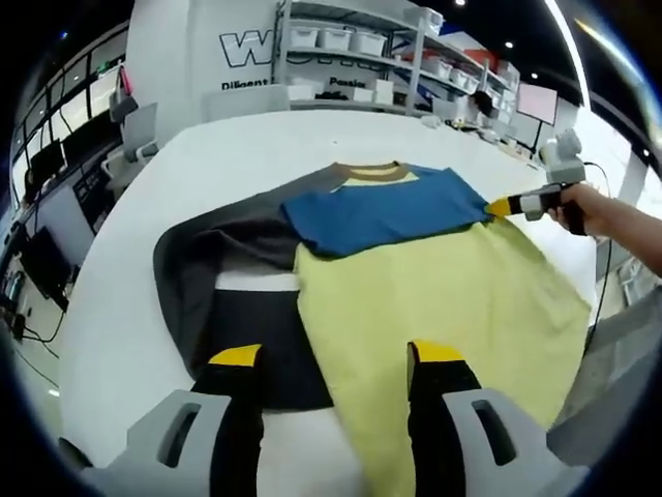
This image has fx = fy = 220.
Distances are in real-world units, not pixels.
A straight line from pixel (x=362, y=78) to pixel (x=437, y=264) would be 3.085 metres long.
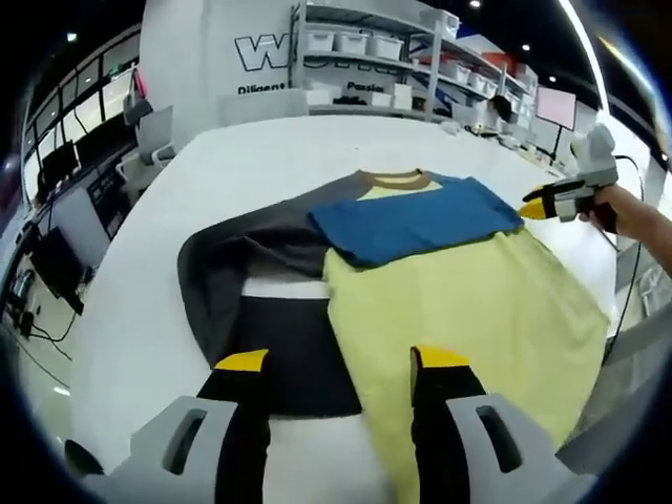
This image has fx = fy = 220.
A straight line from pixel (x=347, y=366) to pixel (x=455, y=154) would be 0.647 metres long.
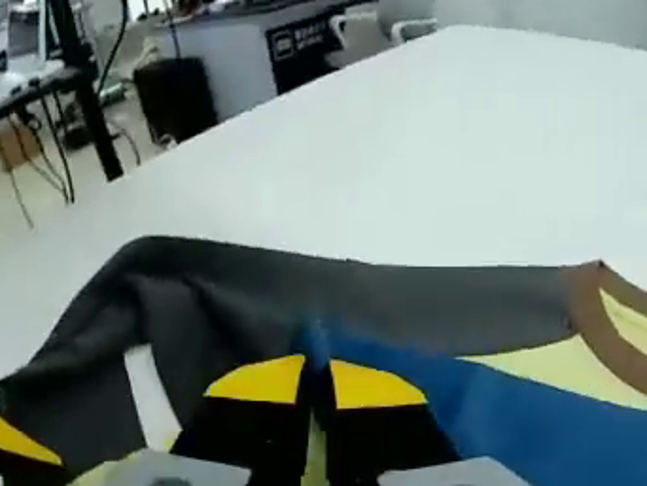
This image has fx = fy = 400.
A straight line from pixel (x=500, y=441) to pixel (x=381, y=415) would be 0.087 metres long.
